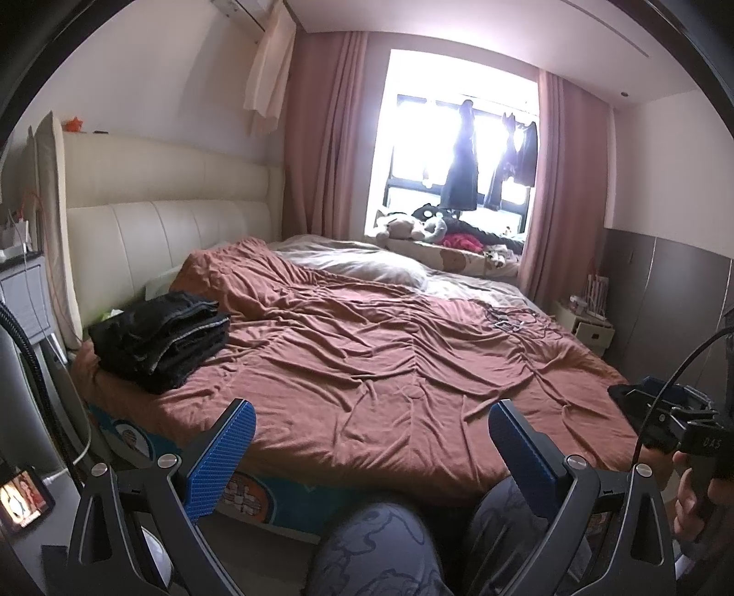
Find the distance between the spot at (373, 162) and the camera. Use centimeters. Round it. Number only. 164
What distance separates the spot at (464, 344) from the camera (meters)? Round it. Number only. 0.87
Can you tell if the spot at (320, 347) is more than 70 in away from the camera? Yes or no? no
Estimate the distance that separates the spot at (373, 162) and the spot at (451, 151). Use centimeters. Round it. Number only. 60
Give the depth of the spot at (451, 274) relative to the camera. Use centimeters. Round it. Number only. 182
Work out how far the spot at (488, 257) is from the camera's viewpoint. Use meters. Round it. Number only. 1.87
